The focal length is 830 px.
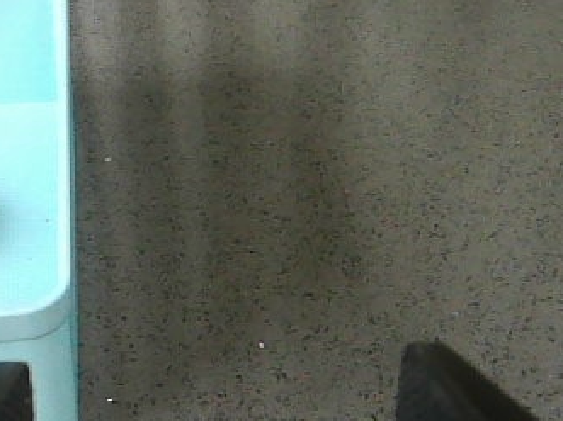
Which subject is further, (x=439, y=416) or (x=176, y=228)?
(x=176, y=228)

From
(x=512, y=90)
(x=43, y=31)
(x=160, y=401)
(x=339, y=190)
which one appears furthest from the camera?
(x=512, y=90)

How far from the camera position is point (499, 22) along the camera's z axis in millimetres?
679

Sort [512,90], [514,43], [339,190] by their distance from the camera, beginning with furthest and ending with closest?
[514,43] → [512,90] → [339,190]

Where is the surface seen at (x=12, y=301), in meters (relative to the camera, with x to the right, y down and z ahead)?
(-0.136, 0.046, 0.418)

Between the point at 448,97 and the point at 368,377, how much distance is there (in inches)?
10.34

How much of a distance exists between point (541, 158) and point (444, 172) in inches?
2.49

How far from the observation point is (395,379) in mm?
390

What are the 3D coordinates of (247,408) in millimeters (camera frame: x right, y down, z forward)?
(-15, 88, 374)

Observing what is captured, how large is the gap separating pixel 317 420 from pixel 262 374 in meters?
0.035

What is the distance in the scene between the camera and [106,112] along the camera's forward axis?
569 mm

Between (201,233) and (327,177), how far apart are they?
0.302ft

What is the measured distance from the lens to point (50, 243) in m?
0.452

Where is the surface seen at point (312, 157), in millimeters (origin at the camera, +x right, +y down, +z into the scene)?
(19, -34, 529)

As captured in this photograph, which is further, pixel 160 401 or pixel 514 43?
pixel 514 43

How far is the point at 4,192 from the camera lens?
0.488 metres

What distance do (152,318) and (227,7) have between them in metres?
0.365

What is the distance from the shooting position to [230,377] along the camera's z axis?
1.273 ft

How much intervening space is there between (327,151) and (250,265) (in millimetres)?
118

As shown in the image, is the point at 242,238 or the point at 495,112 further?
the point at 495,112

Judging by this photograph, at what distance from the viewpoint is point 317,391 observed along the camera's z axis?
0.383m

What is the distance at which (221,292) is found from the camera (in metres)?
0.432

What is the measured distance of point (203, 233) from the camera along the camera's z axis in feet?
1.535
